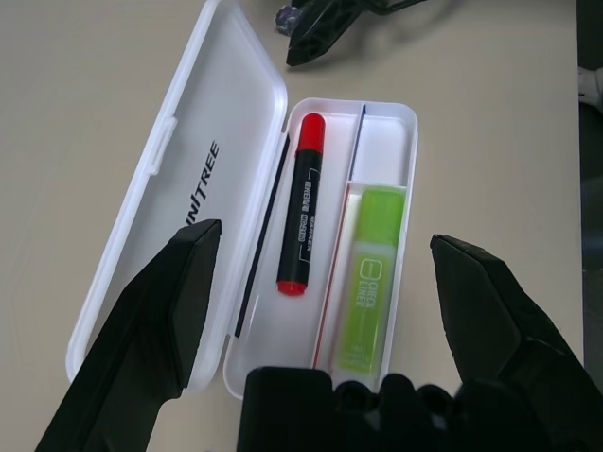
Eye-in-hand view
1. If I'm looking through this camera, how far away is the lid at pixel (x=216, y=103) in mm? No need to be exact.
204 millimeters
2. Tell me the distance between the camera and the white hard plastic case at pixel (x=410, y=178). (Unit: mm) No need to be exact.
230 millimeters
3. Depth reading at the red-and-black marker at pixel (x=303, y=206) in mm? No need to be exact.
231 millimeters
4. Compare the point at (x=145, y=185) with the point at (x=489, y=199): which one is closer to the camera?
the point at (x=145, y=185)
